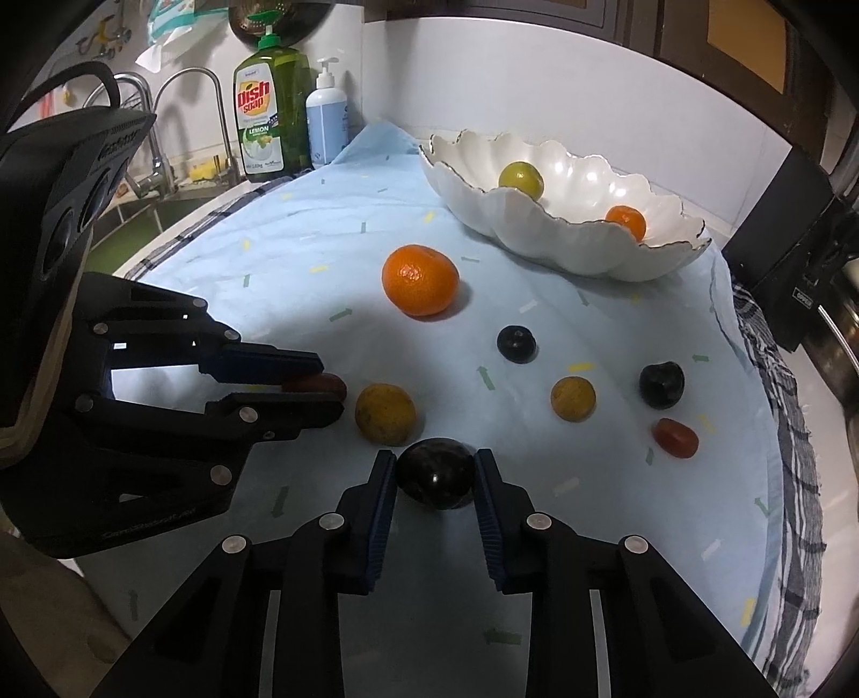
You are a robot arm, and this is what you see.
To bring the small orange fruit located at (419, 280) to the scalloped white bowl located at (562, 231), is the motion to the right or to the left in the image?
right
if the fingers only open to 0.082 m, is the small orange fruit located at (419, 280) too wide for them?
no
compared to the scalloped white bowl located at (562, 231), is the green fruit located at (520, 175) farther from or closer to the camera?
farther
